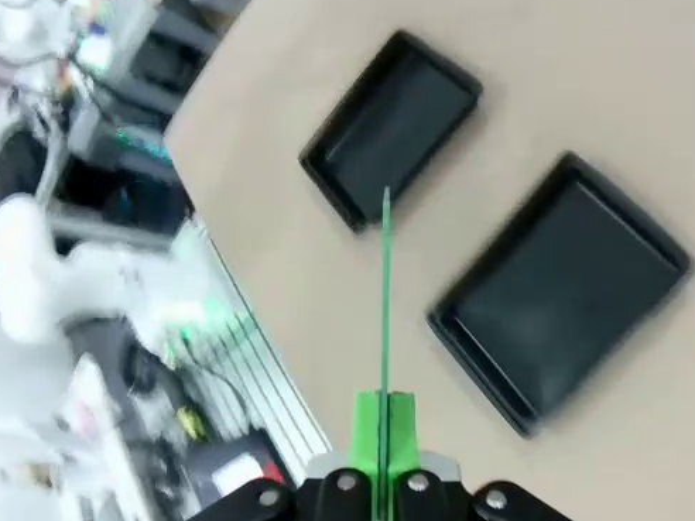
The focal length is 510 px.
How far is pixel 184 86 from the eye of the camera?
2135 mm

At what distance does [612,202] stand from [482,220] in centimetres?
12.4

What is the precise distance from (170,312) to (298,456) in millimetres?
342

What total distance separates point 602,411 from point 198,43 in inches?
70.29

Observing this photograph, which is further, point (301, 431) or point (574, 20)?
point (301, 431)

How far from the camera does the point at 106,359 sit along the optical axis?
112.0 cm

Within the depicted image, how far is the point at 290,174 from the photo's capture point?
2.038 ft

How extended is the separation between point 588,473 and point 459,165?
11.87 inches

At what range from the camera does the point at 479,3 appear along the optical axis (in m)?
0.485

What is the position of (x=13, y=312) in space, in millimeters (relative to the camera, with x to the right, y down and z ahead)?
(-475, 67, 606)

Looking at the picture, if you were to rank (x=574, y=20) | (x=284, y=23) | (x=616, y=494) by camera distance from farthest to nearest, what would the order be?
(x=284, y=23)
(x=574, y=20)
(x=616, y=494)

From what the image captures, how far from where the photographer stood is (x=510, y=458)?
389 millimetres

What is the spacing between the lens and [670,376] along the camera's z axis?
319mm

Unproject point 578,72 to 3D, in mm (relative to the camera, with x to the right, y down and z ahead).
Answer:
(208, -175, 407)

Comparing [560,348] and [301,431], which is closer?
[560,348]

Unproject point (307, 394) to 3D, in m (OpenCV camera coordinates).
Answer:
(-0.046, 0.148, 0.546)

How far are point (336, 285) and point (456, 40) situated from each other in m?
0.296

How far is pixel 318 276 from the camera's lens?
0.563 metres

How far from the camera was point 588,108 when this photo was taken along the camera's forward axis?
1.300 feet

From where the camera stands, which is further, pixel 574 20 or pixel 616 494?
pixel 574 20

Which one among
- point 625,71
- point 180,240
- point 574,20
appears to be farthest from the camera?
point 180,240

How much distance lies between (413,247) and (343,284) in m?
0.091

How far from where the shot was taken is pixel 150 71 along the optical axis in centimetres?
205.8
